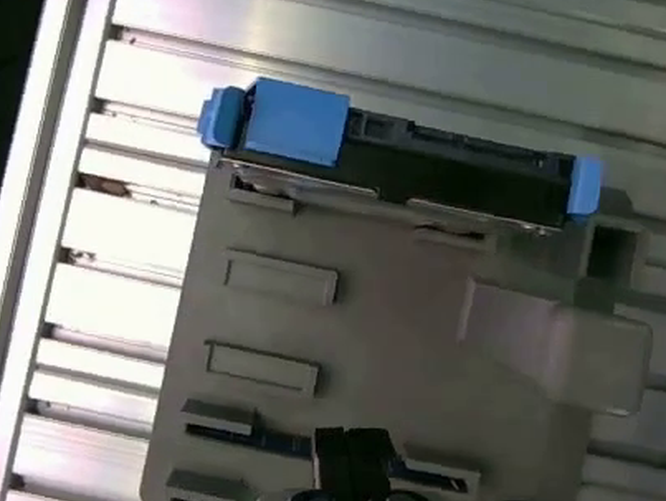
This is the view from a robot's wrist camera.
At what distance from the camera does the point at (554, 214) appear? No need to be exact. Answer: 19 centimeters.
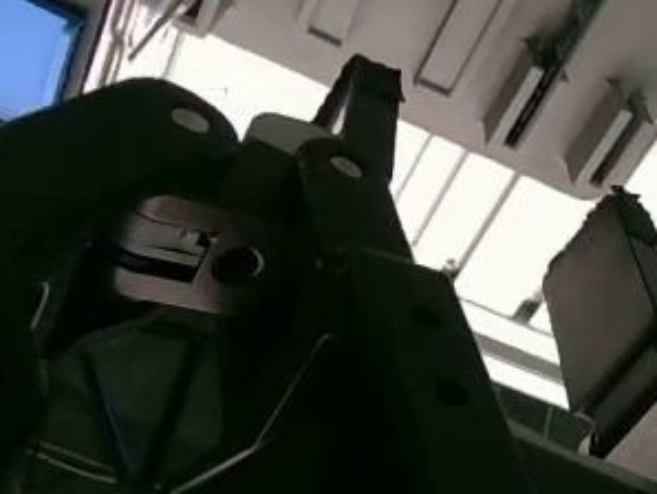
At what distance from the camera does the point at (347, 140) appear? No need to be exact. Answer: 13 centimeters.
